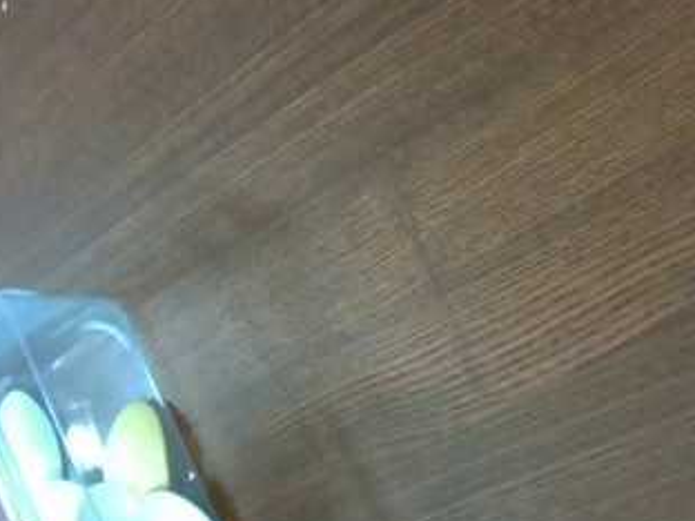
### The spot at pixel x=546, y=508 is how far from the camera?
That's 25.1 centimeters.

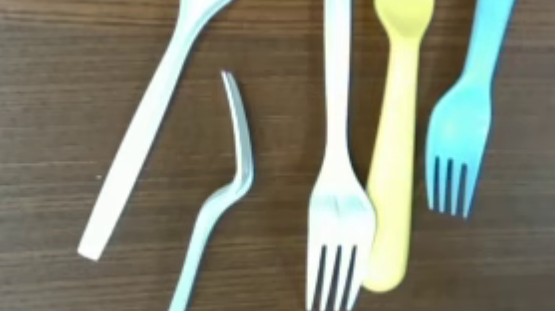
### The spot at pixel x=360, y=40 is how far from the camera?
That's 27.6 centimeters.

